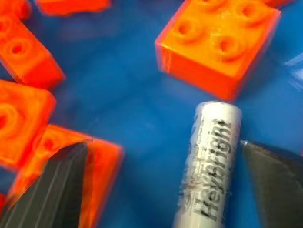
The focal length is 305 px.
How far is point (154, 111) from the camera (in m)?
0.120
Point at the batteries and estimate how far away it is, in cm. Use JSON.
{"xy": [206, 173], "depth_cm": 9.7}
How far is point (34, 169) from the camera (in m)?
0.104
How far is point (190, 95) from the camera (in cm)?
12.0
